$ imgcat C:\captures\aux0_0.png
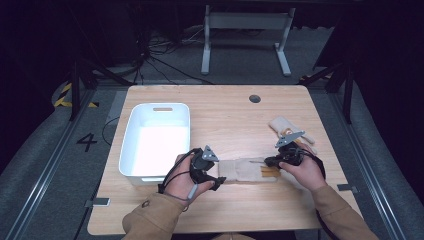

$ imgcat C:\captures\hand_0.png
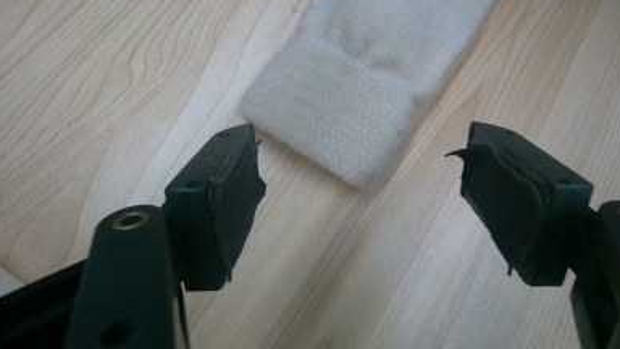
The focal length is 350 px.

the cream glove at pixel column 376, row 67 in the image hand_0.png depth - 6.8 inches
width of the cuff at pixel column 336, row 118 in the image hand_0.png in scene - 2.9 inches
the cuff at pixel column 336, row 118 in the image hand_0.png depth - 6.4 inches
